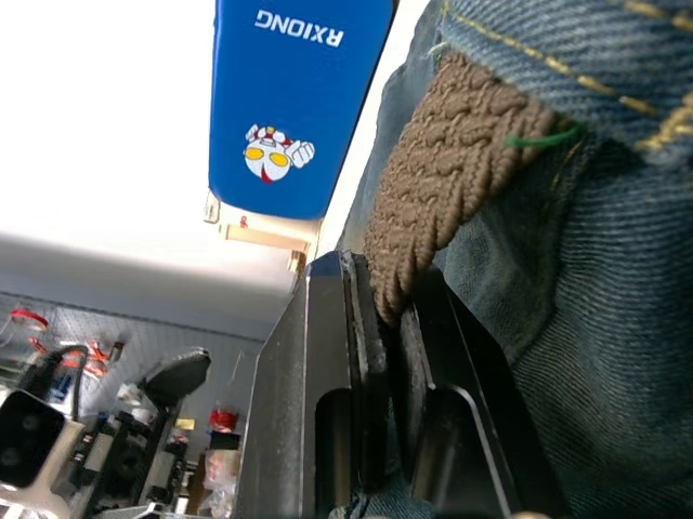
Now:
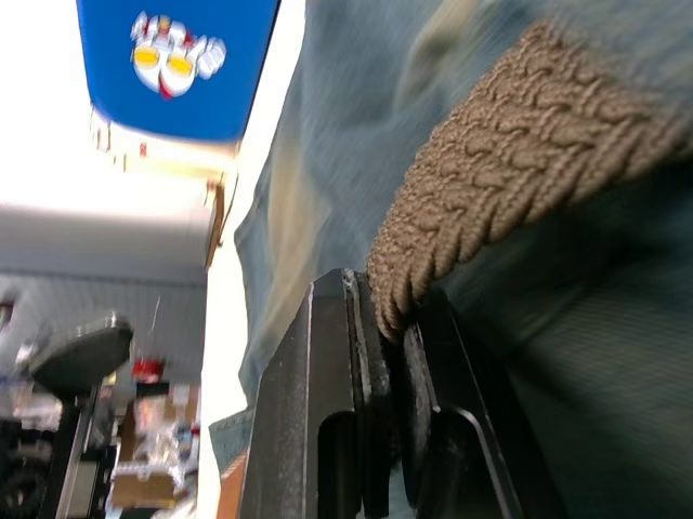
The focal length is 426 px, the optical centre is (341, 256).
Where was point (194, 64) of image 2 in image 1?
[290, 157]
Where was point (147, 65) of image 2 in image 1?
[255, 157]
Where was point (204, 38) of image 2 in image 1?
[298, 142]
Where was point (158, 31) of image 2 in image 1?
[265, 135]
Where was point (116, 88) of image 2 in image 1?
[228, 174]
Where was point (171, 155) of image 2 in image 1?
[266, 227]
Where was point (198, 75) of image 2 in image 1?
[293, 164]
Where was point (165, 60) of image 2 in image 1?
[268, 154]
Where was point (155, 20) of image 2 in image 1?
[263, 129]
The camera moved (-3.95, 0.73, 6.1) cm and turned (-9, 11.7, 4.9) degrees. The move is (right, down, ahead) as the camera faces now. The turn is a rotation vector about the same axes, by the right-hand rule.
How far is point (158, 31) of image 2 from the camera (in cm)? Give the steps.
In image 1: (265, 135)
Lens distortion: small
Corrected for the turn = (265, 135) rotated by (9, -11.7, -4.9) degrees = (148, 60)
Shift in y = 60 − 31 = 29 px
Pixels from centre = 60 − 256 = -196 px
Depth = (focal length × move down − pixels from centre × move ahead) ÷ shift = (426 × 0.73 − (-196) × 6.1) ÷ 29 = (310.98 − (-1195.6)) ÷ 29 = 1506.58 ÷ 29 = 52.0 cm
